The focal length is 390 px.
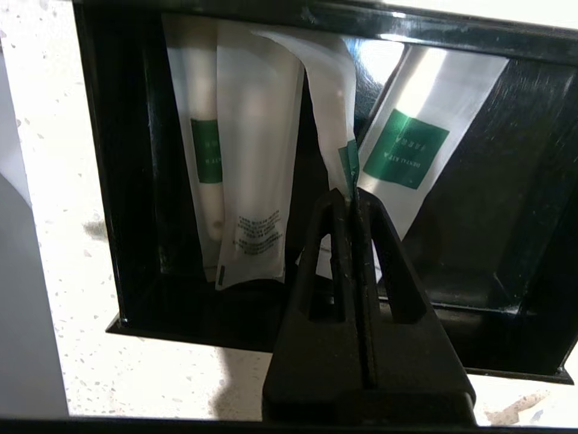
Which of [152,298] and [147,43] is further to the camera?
[152,298]

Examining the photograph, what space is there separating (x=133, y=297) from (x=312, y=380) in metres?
0.132

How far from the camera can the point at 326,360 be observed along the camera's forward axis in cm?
7.6

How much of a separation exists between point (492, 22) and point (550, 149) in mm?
88

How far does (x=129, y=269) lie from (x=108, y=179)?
0.045 m

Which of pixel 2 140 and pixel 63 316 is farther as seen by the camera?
pixel 2 140

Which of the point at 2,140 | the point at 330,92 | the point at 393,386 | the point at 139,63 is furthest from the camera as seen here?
the point at 2,140

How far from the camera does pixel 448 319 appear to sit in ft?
0.653

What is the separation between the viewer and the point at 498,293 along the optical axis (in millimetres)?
201

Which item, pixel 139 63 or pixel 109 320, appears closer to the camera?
pixel 139 63

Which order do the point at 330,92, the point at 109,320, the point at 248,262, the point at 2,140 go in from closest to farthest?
the point at 330,92
the point at 248,262
the point at 109,320
the point at 2,140

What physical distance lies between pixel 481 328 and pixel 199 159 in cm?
16.1

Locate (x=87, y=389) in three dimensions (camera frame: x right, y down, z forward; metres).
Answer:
(-0.134, 0.115, 0.267)

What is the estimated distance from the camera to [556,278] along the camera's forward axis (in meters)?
0.176

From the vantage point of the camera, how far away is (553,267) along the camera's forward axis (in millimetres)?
179

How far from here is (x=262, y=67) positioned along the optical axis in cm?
14.4

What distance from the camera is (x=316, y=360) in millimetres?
77

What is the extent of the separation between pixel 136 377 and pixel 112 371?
0.016 meters

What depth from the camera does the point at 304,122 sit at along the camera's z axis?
0.167 m

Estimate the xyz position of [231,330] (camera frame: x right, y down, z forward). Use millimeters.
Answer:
(-26, 52, 180)

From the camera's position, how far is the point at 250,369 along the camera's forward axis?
24.7 centimetres

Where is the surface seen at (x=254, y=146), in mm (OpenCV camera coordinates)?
(-13, -28, 155)

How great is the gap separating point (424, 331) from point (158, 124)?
14.1 centimetres
